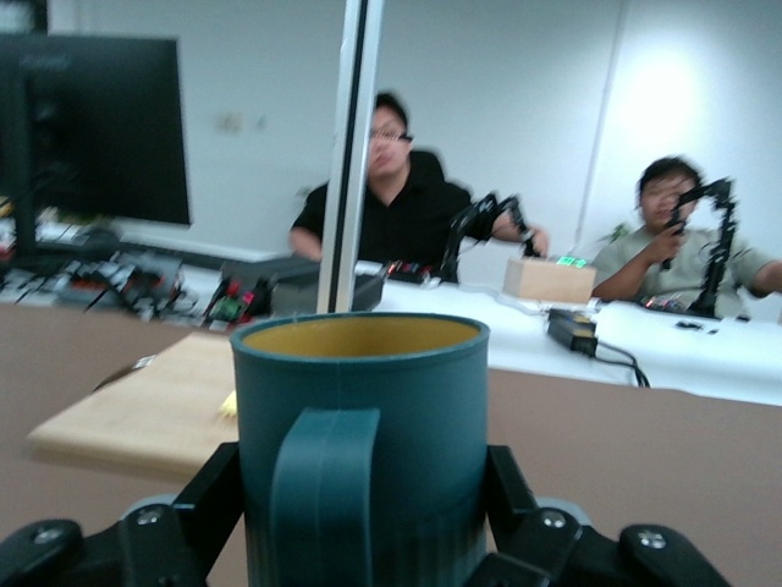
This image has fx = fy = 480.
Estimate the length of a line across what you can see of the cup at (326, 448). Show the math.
True span ≈ 6.7 cm
Edge pixels: (240, 448), (486, 450)
Span in the image = √((486 − 240)² + (450 − 448)²) = 246 px
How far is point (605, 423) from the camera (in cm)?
49.8
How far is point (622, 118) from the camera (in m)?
2.957
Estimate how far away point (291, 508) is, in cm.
9.4
